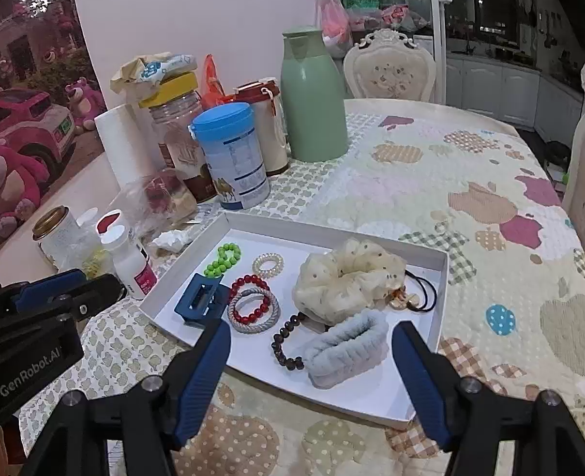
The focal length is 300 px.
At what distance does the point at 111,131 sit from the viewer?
44.6 cm

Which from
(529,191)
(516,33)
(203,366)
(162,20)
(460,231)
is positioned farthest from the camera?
(516,33)

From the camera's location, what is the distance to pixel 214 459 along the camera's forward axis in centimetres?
21.5

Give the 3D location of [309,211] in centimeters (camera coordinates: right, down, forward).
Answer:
(2.8, -4.3, 48.0)

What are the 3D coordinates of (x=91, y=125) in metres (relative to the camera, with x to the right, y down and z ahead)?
(-0.392, -0.219, 0.447)

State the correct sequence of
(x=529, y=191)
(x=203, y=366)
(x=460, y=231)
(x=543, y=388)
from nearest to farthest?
(x=203, y=366) < (x=543, y=388) < (x=460, y=231) < (x=529, y=191)

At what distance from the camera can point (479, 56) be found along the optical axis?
224.0 centimetres

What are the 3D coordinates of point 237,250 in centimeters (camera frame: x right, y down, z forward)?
(-8.0, 1.8, 42.5)

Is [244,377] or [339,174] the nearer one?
[244,377]

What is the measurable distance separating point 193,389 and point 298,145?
579 mm

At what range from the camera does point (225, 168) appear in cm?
47.3

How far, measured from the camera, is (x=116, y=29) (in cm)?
41.9

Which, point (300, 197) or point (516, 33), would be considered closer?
point (300, 197)

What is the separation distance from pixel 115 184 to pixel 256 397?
1.658ft

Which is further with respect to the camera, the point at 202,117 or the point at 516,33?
the point at 516,33

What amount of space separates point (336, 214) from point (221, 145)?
8.42 inches

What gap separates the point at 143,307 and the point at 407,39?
5.164ft

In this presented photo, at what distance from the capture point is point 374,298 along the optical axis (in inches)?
11.24

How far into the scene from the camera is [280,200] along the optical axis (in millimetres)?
520

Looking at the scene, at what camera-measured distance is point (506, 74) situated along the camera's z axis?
6.918 ft

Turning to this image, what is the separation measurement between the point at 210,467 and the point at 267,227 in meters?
0.33

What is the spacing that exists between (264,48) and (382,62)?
2.268ft

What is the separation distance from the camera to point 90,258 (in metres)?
0.41
